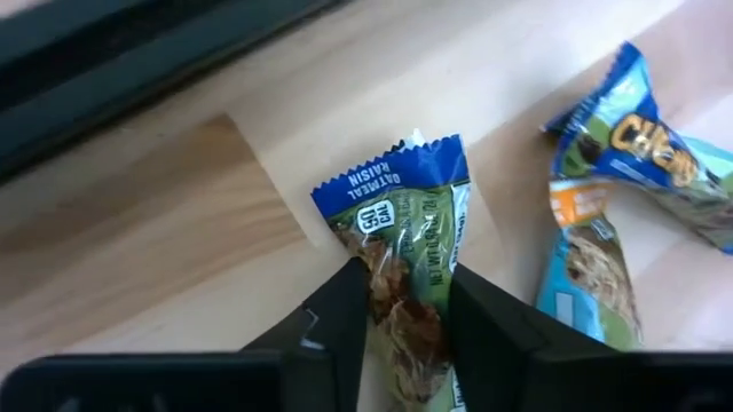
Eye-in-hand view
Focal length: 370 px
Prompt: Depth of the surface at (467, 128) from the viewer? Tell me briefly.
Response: Estimated at 11.6 cm.

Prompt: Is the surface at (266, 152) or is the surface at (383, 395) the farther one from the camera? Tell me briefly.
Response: The surface at (383, 395).

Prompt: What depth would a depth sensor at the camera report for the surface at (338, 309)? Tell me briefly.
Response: Looks like 7.3 cm.

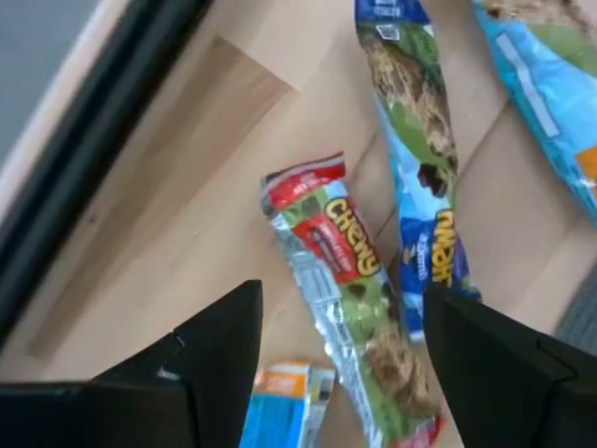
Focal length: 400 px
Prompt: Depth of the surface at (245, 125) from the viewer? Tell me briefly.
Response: Estimated at 17.7 cm.

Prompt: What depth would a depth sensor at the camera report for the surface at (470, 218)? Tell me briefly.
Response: Looks like 17.5 cm.

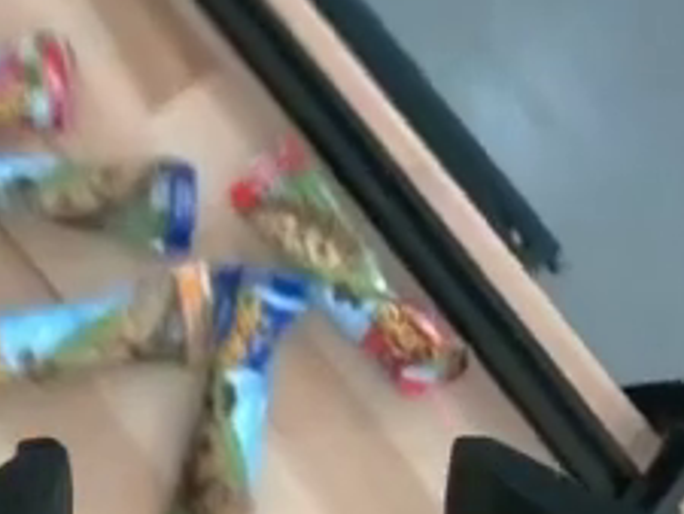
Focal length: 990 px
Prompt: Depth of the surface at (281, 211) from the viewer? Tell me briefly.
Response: Estimated at 42.9 cm.

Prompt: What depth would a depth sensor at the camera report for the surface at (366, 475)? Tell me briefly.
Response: Looks like 42.5 cm.

